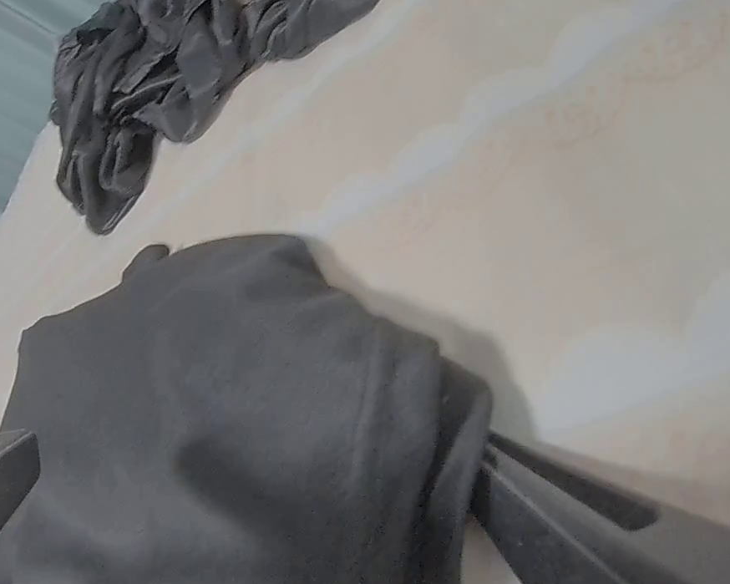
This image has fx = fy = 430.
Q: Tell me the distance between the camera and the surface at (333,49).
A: 6.5 inches
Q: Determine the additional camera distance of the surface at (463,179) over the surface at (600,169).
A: 0.8 inches
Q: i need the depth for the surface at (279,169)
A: 6.3 inches
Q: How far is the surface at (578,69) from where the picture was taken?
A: 3.7 inches
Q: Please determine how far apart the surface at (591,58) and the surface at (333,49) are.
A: 4.3 inches
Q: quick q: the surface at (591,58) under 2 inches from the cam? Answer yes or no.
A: no
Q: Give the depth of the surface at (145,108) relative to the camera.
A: 9.3 inches
